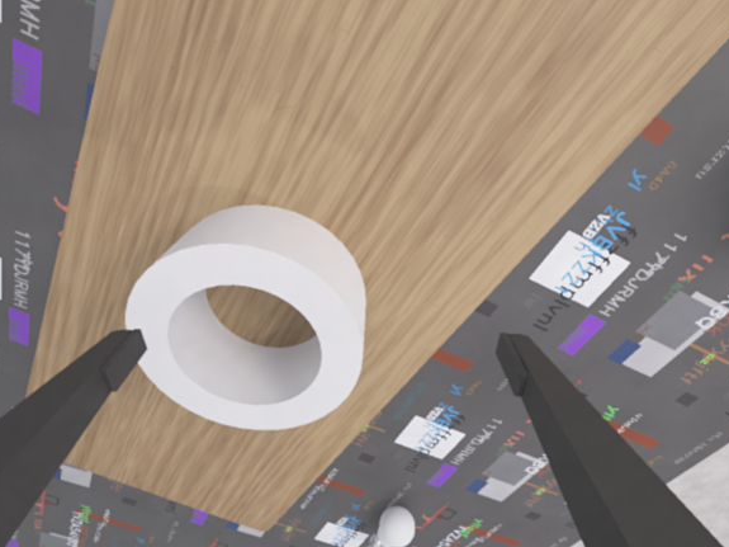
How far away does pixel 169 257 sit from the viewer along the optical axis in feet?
0.550

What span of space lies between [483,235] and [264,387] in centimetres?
14.8

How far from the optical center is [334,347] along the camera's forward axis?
0.189 meters

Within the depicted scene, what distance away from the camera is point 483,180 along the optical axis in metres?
0.196

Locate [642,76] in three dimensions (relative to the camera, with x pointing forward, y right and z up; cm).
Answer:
(17.2, 11.9, 8.4)

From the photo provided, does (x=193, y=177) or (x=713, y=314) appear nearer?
(x=193, y=177)

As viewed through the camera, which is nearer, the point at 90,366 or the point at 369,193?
the point at 90,366

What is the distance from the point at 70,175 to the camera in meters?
0.203

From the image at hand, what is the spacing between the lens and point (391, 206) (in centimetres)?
20.4

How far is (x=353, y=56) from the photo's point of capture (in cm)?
17.2

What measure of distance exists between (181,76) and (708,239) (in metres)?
0.273

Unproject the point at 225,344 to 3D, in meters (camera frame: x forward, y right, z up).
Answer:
(0.237, -0.085, -0.043)

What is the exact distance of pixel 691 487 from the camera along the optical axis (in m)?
1.355

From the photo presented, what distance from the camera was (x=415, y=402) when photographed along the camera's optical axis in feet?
0.900

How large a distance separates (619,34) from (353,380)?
7.52 inches

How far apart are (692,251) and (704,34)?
10.5cm

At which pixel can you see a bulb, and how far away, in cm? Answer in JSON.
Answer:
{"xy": [393, 531], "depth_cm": 31.2}

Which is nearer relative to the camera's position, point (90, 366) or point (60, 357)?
point (90, 366)
